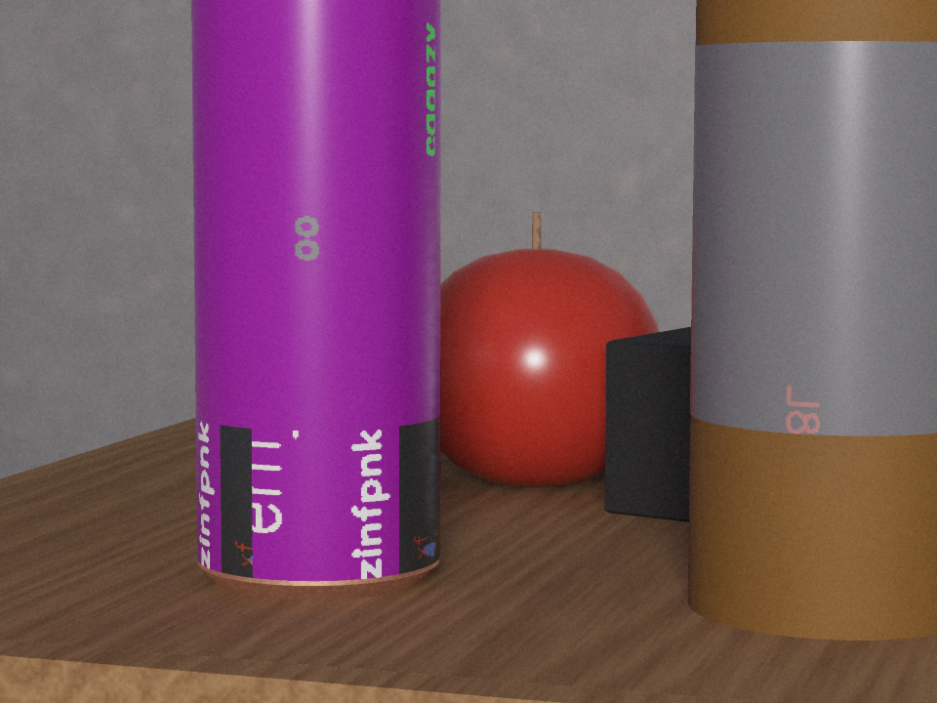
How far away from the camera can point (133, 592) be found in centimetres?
46.1

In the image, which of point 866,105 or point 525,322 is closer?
point 866,105

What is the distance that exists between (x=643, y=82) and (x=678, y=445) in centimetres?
296.7

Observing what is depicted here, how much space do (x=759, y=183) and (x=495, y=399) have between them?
0.16 m

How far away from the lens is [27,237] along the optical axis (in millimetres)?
3844

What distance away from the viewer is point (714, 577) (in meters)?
0.43

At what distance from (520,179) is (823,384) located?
3143 mm

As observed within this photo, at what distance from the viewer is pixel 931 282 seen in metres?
0.41

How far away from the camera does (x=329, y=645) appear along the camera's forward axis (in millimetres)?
414

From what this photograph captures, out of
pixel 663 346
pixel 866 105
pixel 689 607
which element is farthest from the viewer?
pixel 663 346

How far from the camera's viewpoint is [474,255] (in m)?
3.58

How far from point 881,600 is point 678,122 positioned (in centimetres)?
307.2

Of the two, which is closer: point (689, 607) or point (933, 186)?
point (933, 186)

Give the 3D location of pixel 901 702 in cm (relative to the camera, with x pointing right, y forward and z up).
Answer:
(7.5, 37.5, -6.1)

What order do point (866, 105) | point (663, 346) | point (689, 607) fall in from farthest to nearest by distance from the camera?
point (663, 346) > point (689, 607) > point (866, 105)

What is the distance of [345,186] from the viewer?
0.44 m

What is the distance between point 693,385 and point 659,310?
3.06 m

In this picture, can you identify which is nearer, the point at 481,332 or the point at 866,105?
the point at 866,105

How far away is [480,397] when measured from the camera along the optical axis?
56.4 cm

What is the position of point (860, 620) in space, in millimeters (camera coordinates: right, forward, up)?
(76, 419, -52)

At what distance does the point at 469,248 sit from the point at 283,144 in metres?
3.15

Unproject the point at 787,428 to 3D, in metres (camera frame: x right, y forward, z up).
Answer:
(0.062, 0.419, -0.015)

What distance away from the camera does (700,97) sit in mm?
433
